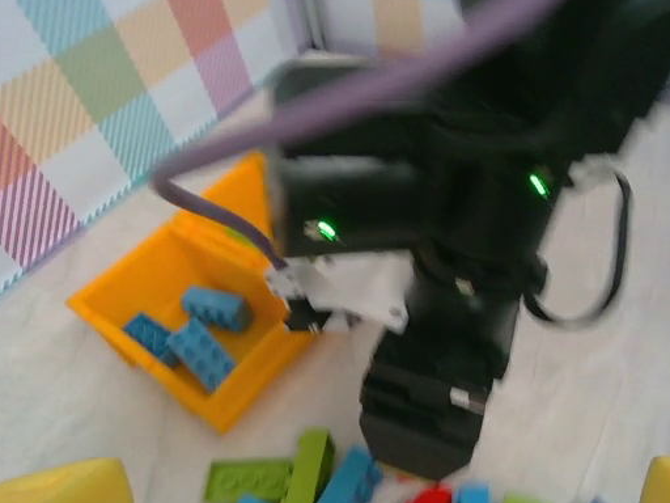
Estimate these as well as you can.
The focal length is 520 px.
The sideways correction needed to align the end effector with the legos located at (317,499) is 0.045 m to the left.
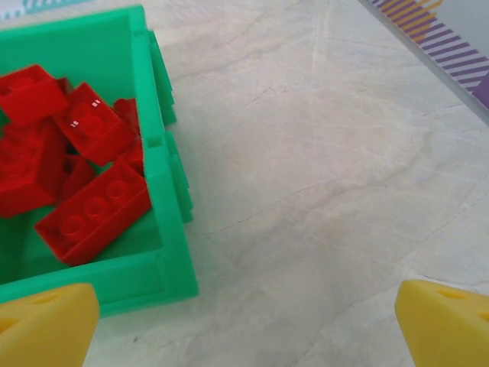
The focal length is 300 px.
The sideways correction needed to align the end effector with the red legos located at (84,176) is 0.107 m to the left.
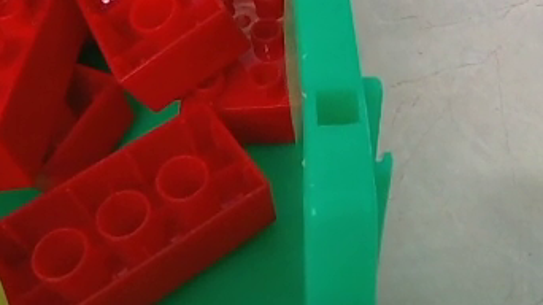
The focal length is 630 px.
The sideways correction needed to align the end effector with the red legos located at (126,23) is 0.048 m to the left.
